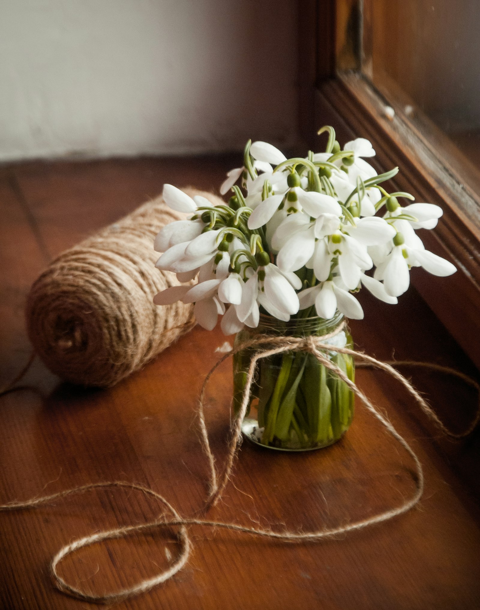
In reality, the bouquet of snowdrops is 14.9 cm wide.
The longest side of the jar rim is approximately 4.6 cm.
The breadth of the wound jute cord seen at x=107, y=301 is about 8.3 cm.
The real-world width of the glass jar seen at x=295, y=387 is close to 5.9 cm.
